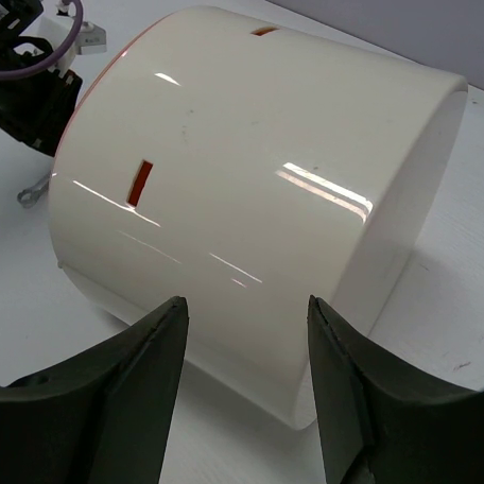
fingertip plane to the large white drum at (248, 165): 6.9 centimeters.
